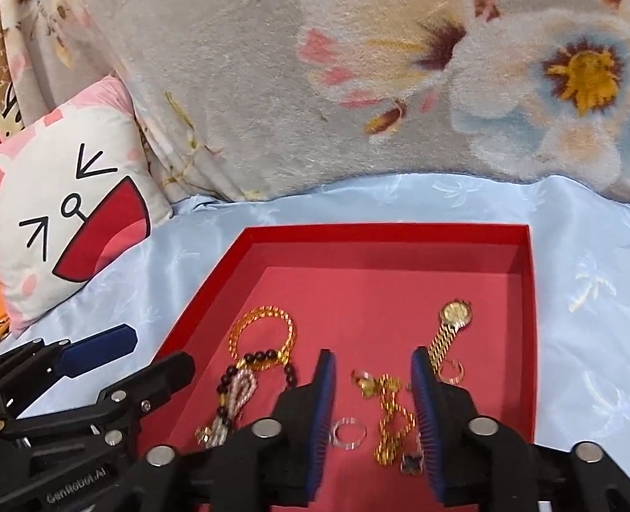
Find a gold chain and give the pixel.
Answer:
(393, 416)

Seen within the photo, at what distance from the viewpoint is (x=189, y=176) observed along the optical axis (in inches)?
21.84

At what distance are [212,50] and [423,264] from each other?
1.086 ft

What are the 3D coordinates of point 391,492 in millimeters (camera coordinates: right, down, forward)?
(37, 130, 160)

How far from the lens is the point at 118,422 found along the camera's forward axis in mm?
111

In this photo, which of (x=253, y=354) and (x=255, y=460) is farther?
(x=253, y=354)

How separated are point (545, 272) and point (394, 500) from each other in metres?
0.189

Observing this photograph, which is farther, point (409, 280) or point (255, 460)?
point (409, 280)

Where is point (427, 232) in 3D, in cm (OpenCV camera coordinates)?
(8.2, -1.7, 24.9)

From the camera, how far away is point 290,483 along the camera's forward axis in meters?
0.064

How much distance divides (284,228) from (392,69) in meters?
0.174

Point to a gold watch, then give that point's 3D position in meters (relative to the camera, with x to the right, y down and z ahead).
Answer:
[448,327], at (0.089, 0.048, 0.223)

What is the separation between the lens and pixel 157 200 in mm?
543

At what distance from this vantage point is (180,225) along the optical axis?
485 mm

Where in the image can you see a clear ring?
(347, 428)

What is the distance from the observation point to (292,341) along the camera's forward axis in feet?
0.863

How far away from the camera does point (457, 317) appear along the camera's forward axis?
22.4 cm

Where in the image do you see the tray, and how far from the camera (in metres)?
(387, 232), 0.266 metres

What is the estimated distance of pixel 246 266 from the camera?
0.325 m

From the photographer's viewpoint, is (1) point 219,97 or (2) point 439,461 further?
(1) point 219,97

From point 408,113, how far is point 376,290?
0.174m
